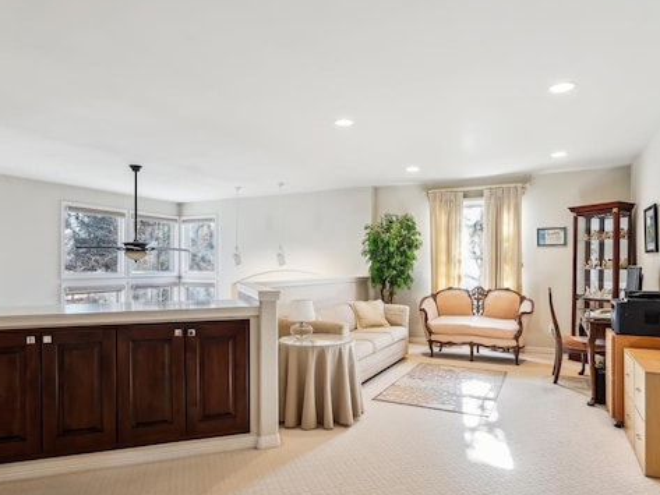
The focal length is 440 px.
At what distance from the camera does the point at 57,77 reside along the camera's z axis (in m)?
3.11

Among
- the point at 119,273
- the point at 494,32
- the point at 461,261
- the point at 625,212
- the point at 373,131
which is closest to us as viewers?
the point at 494,32

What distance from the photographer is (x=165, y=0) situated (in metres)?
2.21

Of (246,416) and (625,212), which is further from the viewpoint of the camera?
(625,212)

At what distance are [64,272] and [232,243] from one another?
2953mm

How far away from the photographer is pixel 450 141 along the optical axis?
467cm

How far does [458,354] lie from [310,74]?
15.0 ft

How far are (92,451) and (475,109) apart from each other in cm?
379

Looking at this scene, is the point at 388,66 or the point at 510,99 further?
the point at 510,99

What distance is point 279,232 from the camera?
328 inches

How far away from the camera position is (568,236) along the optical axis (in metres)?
6.07

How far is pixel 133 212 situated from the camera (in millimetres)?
8127

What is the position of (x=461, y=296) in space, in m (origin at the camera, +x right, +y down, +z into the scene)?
(1.98, 0.74, 6.53)

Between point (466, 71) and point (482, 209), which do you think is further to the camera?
point (482, 209)

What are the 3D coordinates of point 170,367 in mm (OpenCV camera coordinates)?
(-1071, 812, 2937)

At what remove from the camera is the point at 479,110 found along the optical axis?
3.72 metres

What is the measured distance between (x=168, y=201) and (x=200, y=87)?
6347 millimetres

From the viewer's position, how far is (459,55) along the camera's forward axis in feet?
8.95

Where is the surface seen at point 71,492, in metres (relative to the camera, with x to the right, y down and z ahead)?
(-1.47, 1.40, 2.46)

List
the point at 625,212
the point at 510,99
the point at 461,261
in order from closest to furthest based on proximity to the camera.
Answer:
the point at 510,99 → the point at 625,212 → the point at 461,261

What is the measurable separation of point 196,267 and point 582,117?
7.52 meters

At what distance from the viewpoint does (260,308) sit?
313 cm

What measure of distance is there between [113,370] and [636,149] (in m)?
5.67
